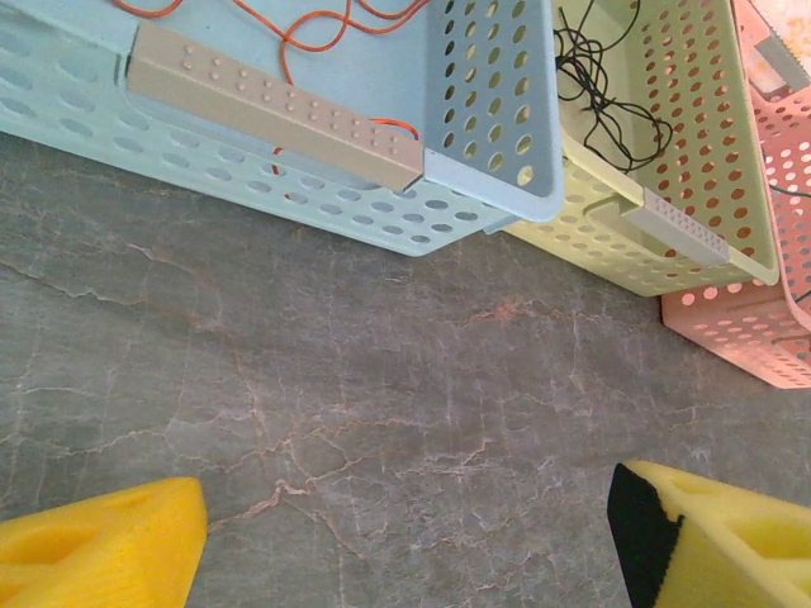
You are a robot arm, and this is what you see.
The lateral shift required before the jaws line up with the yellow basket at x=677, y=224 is 13.0 cm right.
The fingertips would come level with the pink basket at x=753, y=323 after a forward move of 22.6 cm.
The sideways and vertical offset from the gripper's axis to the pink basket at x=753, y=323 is 23.2 cm right and 8.3 cm down.
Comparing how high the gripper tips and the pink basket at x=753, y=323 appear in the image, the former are lower.
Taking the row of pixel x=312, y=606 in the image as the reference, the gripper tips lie above it.
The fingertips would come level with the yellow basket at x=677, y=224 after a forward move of 16.5 cm.
